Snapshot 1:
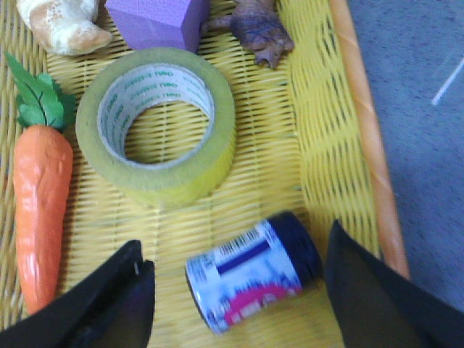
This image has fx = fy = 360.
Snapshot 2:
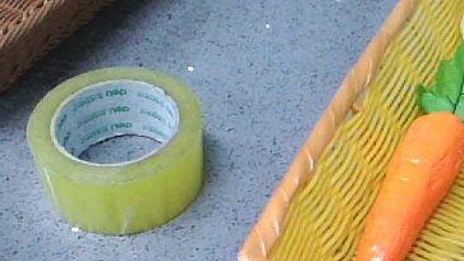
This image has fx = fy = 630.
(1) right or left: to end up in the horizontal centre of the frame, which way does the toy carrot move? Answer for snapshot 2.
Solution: left
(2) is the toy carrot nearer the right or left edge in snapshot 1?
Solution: left
